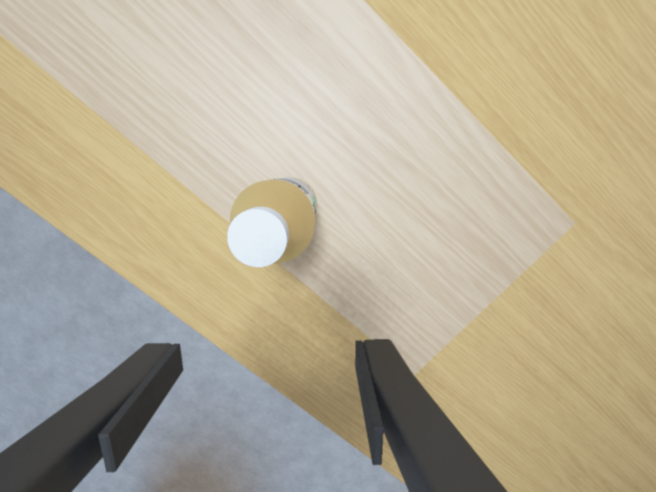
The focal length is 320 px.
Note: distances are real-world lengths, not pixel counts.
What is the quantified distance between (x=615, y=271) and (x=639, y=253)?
29 mm

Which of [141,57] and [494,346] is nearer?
[141,57]

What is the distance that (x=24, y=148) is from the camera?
0.311 meters

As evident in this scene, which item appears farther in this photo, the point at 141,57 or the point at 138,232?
the point at 138,232

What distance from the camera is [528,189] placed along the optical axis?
32.7cm

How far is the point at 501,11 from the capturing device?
0.291 metres

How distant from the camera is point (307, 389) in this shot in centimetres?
37.7

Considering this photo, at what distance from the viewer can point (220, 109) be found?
0.305 meters

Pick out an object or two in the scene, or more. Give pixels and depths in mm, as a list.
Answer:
- bottle (267, 227): 162 mm

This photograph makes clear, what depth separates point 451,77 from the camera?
303 millimetres

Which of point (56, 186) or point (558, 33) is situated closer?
point (558, 33)

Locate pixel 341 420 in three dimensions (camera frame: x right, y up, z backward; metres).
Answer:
(0.016, -0.212, -0.387)

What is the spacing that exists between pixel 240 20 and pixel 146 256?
0.812 ft

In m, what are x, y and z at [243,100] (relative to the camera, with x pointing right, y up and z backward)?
(-0.080, 0.138, -0.304)

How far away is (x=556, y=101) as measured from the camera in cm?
30.9

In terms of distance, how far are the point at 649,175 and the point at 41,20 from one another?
0.601m

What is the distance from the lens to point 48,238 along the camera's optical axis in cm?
106.9

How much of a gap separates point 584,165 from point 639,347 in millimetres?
230
